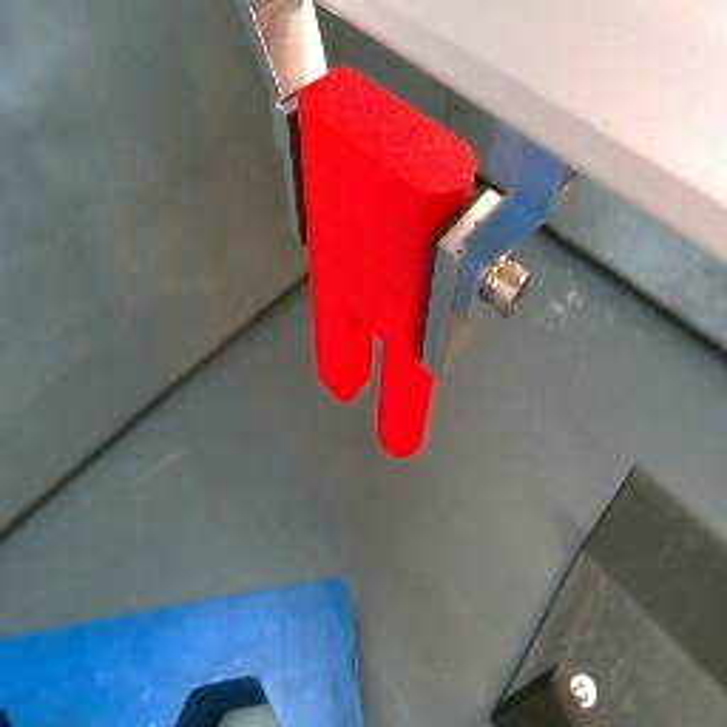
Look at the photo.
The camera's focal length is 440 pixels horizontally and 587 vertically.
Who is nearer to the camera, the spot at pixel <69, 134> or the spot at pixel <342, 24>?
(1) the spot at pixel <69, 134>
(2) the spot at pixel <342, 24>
(1)

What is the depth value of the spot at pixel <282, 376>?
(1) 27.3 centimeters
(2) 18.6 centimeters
(1)

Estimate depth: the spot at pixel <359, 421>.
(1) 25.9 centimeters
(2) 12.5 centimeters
(1)

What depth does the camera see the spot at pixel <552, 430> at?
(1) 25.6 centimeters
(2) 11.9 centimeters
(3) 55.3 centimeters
(1)

